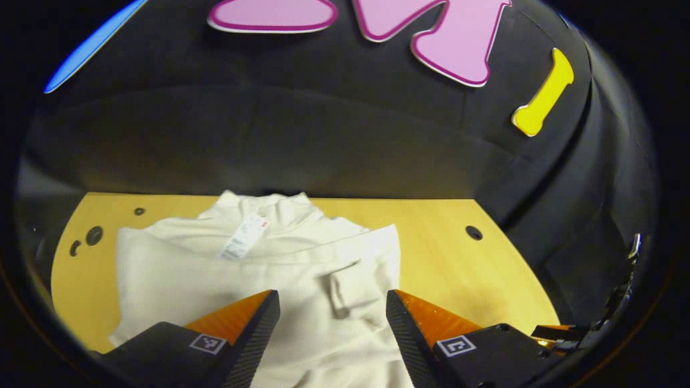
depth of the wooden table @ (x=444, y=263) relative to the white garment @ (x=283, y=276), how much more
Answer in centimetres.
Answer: Approximately 6.9 centimeters
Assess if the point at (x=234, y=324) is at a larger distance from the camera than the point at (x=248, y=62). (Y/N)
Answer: N
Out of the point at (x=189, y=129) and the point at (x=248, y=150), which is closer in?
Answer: The point at (x=189, y=129)
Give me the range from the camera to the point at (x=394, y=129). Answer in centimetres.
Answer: Approximately 28.1 centimeters
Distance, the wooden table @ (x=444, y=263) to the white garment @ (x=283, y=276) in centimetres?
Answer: Approximately 26.5 centimeters
